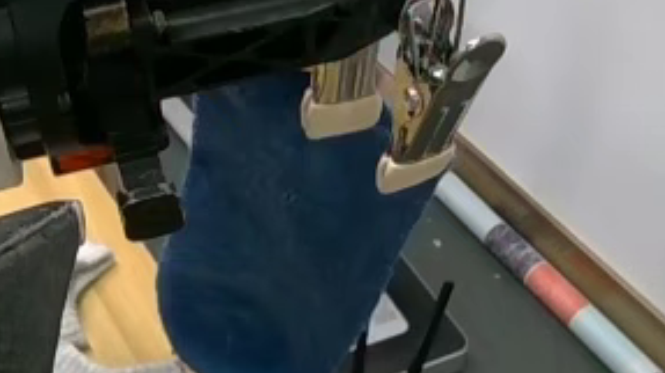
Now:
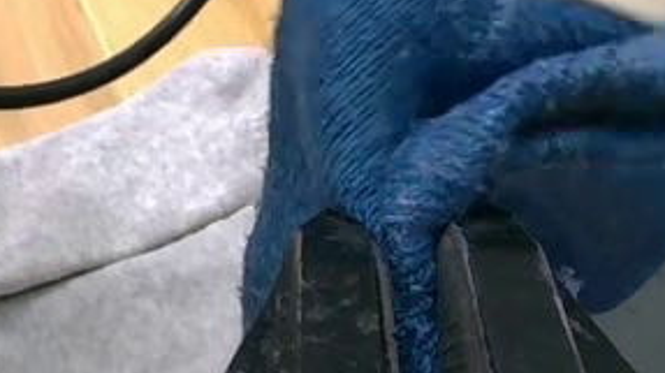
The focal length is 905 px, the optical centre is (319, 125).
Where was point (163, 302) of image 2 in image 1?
out of view
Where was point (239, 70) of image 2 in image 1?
hidden
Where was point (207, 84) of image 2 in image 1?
hidden
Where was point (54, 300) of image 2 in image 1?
out of view
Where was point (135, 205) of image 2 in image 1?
out of view
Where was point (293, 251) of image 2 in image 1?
on the gripper
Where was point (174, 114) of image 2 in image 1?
out of view
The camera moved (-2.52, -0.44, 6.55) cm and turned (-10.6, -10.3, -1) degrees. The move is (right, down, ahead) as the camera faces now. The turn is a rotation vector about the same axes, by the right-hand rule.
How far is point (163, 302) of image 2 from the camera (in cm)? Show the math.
Match in image 1: out of view, so can't triangulate
Depth by eye ≈ 33.0 cm
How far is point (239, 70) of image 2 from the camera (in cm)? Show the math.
Match in image 1: hidden, so can't triangulate
Depth by eye ≈ 41.2 cm
